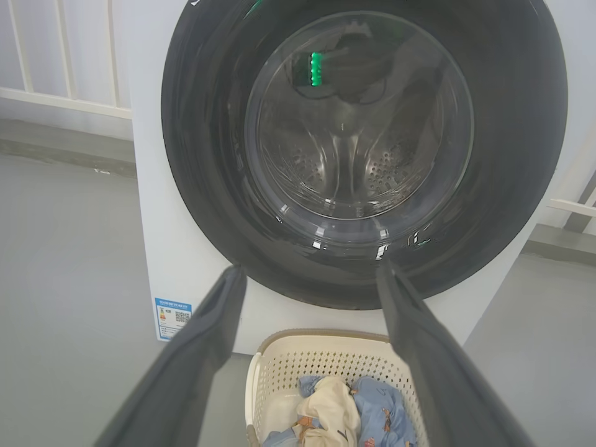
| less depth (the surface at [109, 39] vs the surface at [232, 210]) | The surface at [232, 210] |
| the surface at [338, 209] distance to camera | 1.6 ft |
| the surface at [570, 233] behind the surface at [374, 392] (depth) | 3.1 ft |
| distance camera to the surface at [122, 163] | 4.3 ft |
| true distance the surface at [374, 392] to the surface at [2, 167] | 5.1 ft |
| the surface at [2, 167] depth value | 4.1 ft |
